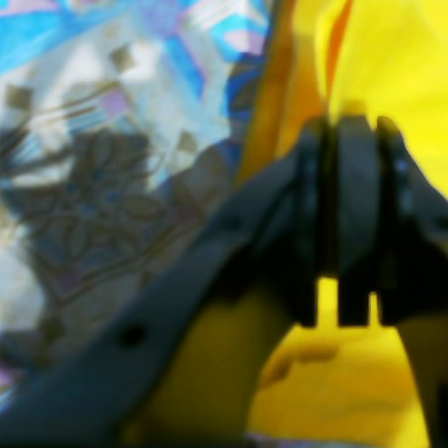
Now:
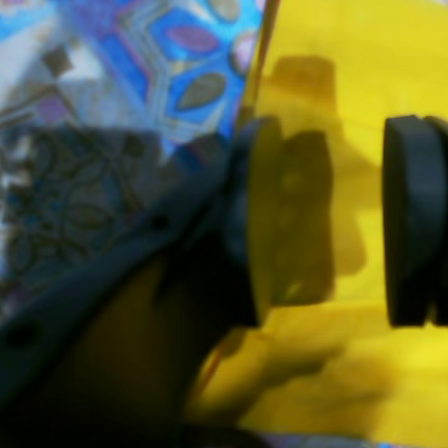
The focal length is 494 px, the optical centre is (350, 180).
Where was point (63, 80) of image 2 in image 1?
[126, 76]
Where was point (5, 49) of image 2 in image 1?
[76, 45]
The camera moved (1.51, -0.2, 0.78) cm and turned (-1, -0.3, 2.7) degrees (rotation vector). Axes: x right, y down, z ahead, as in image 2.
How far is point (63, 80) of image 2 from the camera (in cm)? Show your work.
Match in image 1: (126, 76)
Lens distortion: small
Corrected for the turn = (126, 76) rotated by (1, 0.3, -2.7) degrees = (123, 78)
Shift in x = 123 - 63 = 60 px
Pixels from centre = 123 - 350 = -227 px
Depth = (focal length * move right - pixels from centre * move ahead) / shift = (494 * 1.51 - (-227) * 0.78) / 60 = (745.94 - (-177.06)) / 60 = 923 / 60 = 15.4 cm
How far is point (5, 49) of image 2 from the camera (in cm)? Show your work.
Match in image 1: (76, 45)
Lens distortion: small
Corrected for the turn = (76, 45) rotated by (1, 0.3, -2.7) degrees = (72, 49)
Shift in x = 72 - 5 = 67 px
Pixels from centre = 72 - 350 = -278 px
Depth = (focal length * move right - pixels from centre * move ahead) / shift = (494 * 1.51 - (-278) * 0.78) / 67 = (745.94 - (-216.84)) / 67 = 962.78 / 67 = 14.4 cm
